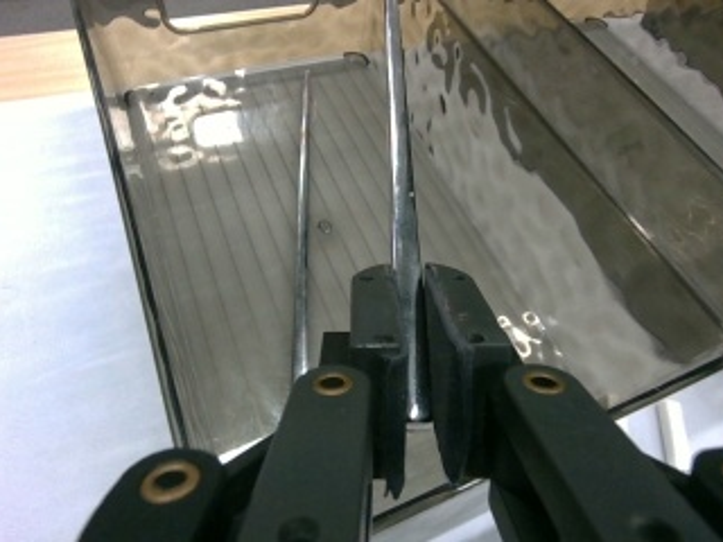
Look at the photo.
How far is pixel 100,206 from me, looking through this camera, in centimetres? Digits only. 23.4
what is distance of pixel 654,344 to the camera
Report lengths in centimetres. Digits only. 16.7
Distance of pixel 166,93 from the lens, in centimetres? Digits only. 28.0
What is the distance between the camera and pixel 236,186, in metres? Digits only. 0.249
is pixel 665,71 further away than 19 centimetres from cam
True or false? true
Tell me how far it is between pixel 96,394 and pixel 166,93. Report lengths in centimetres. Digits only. 17.5
